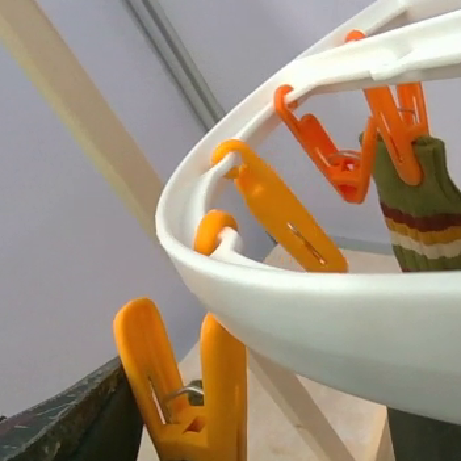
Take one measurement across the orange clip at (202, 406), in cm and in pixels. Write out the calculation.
Actual span ≈ 2.4 cm
Edge pixels: (147, 426), (246, 391)
Span in pixels = √((246 - 147)² + (426 - 391)²) = 105 px
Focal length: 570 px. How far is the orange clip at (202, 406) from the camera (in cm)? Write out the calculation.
Distance = focal length · actual span / span in pixels = 570 · 2.4 / 105 = 13.0 cm
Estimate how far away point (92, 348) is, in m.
0.787
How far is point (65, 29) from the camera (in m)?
0.689
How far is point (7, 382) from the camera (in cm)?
71.4
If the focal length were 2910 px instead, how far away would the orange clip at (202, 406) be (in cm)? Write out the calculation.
Distance = focal length · actual span / span in pixels = 2910 · 2.4 / 105 = 66.5 cm
